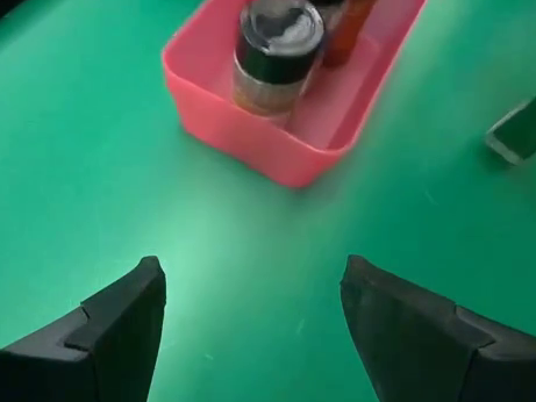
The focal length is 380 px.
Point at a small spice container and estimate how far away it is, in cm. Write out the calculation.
Location: (281, 27)
Endpoints: (238, 41), (310, 69)
Size in pixels = √((310 - 238)² + (69 - 41)²) = 77 px
Actual size ≈ 4.0 cm
Depth = focal length · actual size / size in pixels = 380 · 4.0 / 77 = 19.7 cm
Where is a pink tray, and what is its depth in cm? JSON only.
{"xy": [292, 155], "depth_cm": 22.8}
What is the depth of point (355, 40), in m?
0.296
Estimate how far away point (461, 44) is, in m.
0.339
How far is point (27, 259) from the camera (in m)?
0.247
